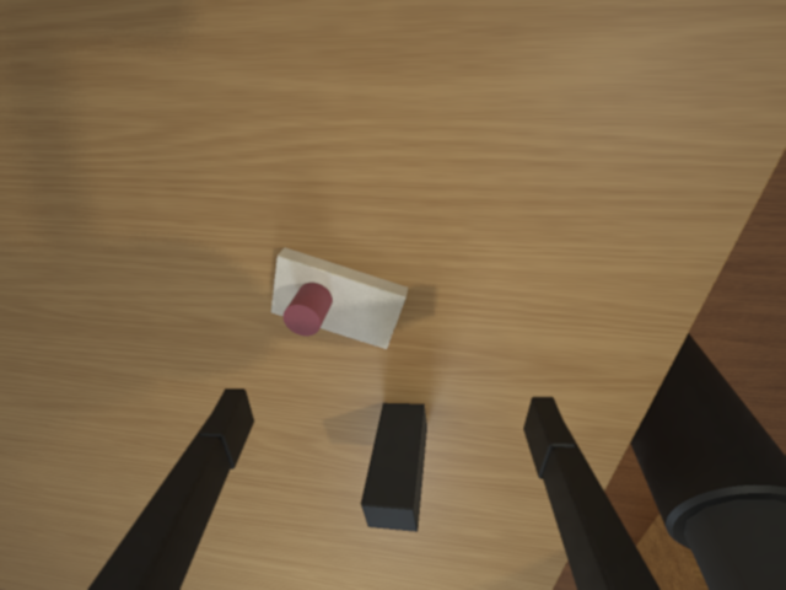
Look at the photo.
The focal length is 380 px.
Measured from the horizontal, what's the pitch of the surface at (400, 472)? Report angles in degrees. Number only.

90

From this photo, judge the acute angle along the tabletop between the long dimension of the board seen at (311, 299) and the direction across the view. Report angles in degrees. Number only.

16

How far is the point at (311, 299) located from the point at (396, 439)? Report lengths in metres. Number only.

0.110

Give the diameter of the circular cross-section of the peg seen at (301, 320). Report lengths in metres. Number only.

0.020

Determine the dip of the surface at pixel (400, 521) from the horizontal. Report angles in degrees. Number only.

0

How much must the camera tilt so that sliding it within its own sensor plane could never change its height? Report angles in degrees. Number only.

34

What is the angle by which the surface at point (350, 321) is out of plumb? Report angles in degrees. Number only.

90

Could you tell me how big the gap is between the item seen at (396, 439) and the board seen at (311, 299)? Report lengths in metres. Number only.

0.058

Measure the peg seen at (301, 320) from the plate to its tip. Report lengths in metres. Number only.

0.022

